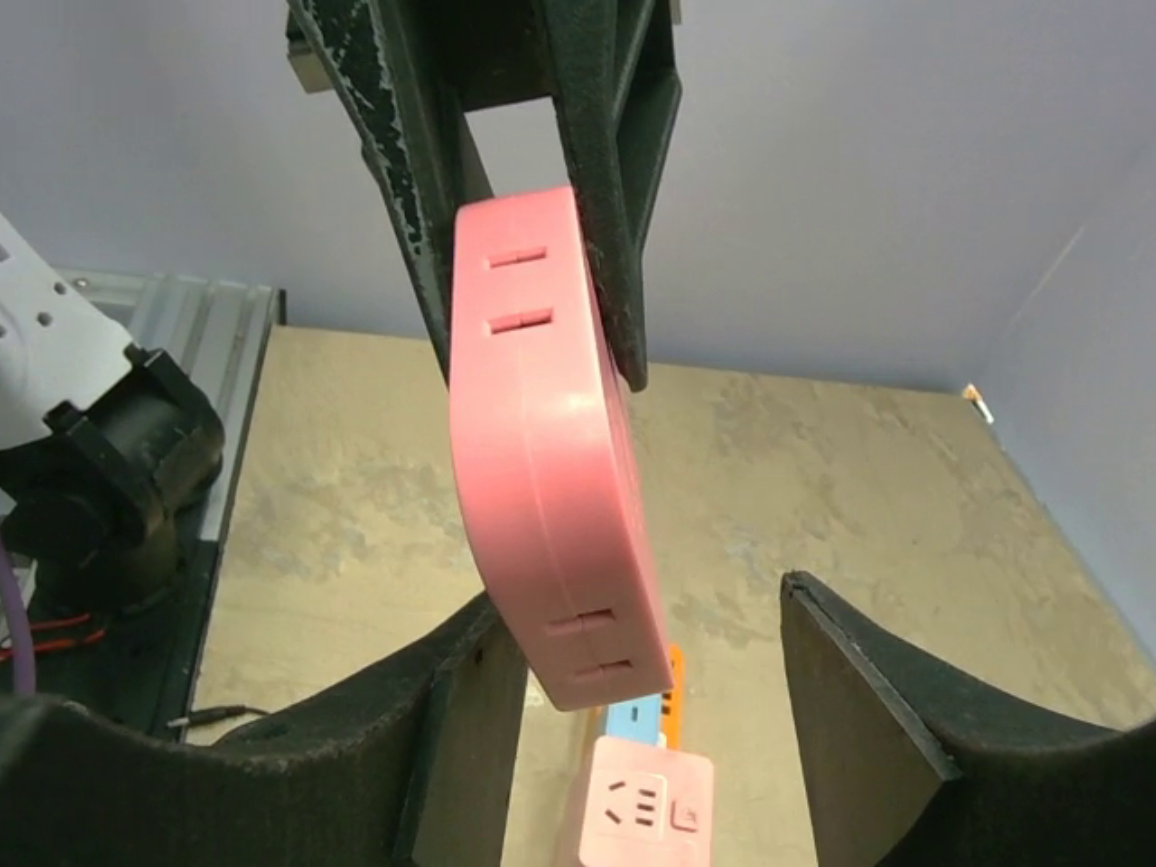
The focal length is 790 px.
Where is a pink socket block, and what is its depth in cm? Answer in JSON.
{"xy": [542, 456], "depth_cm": 7.9}
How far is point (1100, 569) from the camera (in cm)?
74.2
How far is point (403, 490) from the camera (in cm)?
55.4
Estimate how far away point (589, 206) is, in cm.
11.3
